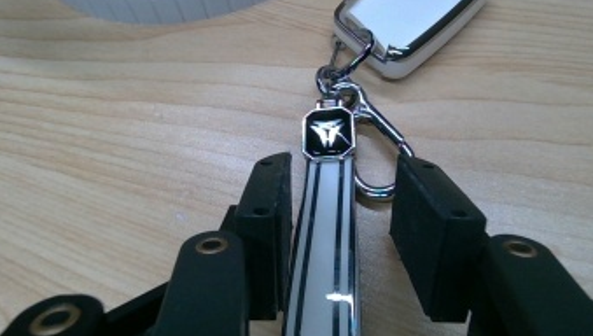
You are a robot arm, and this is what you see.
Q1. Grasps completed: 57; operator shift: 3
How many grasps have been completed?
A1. 57 grasps

Q2. Tell me the distance from the viewpoint to pixel (382, 137).
A2. Approximately 0.128m.

Q3. Determine whether the white key fob seen at (420, 7) is positioned at a distance of less than 0.31m from the camera. Write 1 for yes and 0 for no.
A3. 1

Q4. I need to know which is nearer the camera, pixel (279, 151) or pixel (555, 263).
A4. Pixel (555, 263).

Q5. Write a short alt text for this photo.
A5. A black gripper reaches over a keychain with a striped strap on a wood-grain surface.

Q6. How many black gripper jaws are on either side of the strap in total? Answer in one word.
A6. Two

Q7. Depth of the white strap seen at (326, 224) from the viewer?
A7. Approximately 0.089m.

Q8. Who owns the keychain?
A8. Can't tell from the photo.

